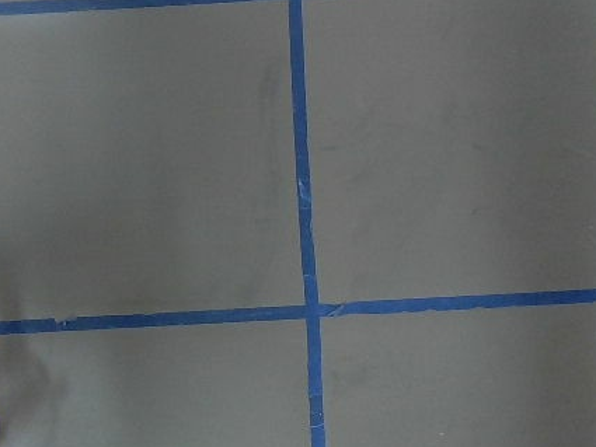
The camera's distance to point (299, 264) comes out to 48.3 cm.
The camera's distance to point (474, 31) comes out to 50.3 cm.
The camera's distance to point (323, 367) comes out to 47.7 cm.
